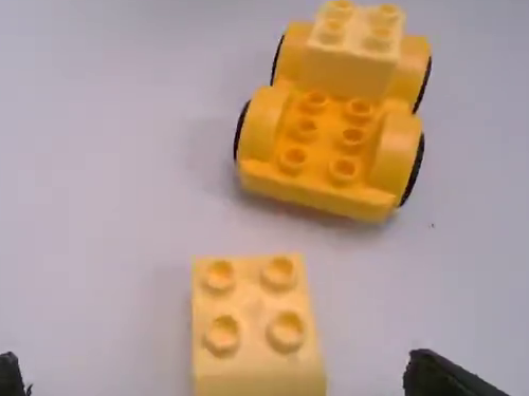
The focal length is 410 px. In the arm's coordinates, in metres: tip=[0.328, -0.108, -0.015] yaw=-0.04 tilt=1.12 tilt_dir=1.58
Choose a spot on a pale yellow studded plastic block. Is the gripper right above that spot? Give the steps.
Pale yellow studded plastic block: pixel (259, 376)
Going straight down, the gripper lands at: (215, 375)
Offset right in the picture: about 0.010 m
Offset up in the picture: about -0.001 m
Picture right, in the arm's axes = (cos(yaw), sin(yaw)) = (cos(-0.04), sin(-0.04)) = (0.999, -0.040)
Picture up, in the arm's axes = (-sin(yaw), cos(yaw)) = (0.040, 0.999)
Move = offset right * picture right + offset up * picture up = 0.010 * (0.999, -0.040) + (-0.001) * (0.040, 0.999) = (0.010, -0.001) m
Target = tip + move = (0.328, -0.108) + (0.010, -0.001) = (0.338, -0.109) m
Distance to move = sqrt(0.010^2 + (-0.001)^2) = 0.010 m
Lined up (within 0.02 m)? 0.010 < 0.02, so yes
